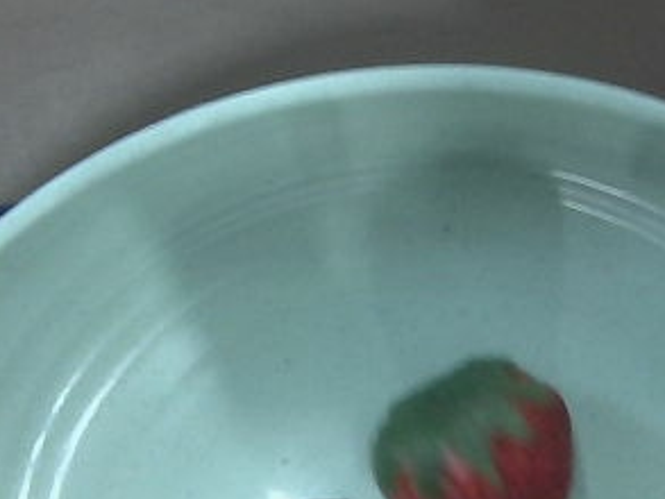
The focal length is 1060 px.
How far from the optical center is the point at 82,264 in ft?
0.526

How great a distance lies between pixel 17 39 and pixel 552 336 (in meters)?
0.096

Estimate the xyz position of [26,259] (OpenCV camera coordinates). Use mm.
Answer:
(-43, 2, 156)

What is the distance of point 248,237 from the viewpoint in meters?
0.165

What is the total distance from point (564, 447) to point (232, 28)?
86 mm

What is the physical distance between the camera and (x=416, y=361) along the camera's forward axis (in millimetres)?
175

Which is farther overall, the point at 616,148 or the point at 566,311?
the point at 566,311

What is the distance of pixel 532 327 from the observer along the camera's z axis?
173 millimetres

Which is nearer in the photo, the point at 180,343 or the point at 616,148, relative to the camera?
the point at 616,148

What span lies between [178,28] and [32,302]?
47mm

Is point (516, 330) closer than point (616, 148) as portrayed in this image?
No

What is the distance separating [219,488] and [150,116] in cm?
6.3

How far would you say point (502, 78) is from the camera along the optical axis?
142 millimetres

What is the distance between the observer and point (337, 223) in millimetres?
165

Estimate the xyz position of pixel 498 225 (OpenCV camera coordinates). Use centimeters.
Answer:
(2.6, -0.4, 16.5)

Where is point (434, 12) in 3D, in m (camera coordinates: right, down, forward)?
(0.016, -0.036, 0.164)

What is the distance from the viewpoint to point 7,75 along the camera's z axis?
169mm

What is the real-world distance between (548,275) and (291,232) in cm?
4.1

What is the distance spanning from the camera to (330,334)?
174 mm

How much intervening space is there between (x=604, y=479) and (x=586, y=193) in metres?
0.055

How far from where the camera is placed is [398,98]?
0.482ft
